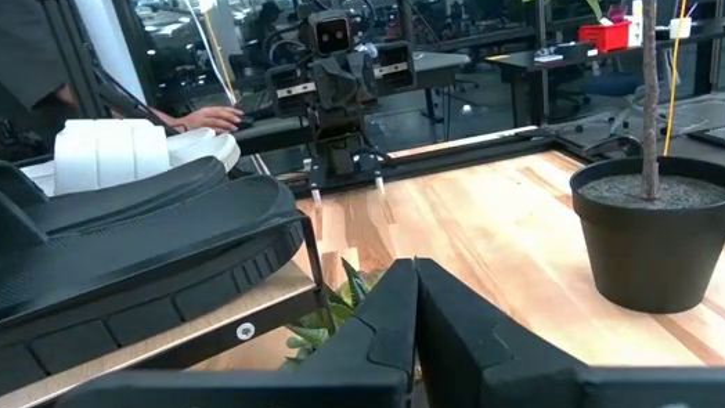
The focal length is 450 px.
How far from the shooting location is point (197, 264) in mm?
179

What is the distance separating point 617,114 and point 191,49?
148.38 inches

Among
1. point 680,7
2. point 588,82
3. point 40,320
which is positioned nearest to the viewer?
point 40,320

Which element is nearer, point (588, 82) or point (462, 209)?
point (462, 209)

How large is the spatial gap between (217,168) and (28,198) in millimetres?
121

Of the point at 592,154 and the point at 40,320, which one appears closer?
the point at 40,320

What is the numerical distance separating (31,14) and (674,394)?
35.04 inches

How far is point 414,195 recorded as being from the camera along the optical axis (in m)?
0.705

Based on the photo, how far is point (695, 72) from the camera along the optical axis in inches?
154.74

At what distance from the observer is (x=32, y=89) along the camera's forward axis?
2.294ft

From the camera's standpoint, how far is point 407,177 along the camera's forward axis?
793 mm

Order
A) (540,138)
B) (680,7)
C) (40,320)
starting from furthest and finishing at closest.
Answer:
(680,7) → (540,138) → (40,320)

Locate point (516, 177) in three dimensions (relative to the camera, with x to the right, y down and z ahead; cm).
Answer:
(24.3, -4.1, 69.9)

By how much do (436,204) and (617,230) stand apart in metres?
0.336

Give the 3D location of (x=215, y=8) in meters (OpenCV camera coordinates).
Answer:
(-1.264, -1.678, 3.854)

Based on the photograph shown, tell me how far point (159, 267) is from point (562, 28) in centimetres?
430.5

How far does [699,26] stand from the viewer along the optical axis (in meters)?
2.536

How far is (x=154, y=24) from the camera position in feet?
12.612

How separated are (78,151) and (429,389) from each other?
33.1 cm

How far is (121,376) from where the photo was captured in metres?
0.036

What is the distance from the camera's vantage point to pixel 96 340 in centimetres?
17.1

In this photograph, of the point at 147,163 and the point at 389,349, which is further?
the point at 147,163

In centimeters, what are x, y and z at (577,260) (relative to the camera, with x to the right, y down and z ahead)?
(22.5, 5.9, 46.2)
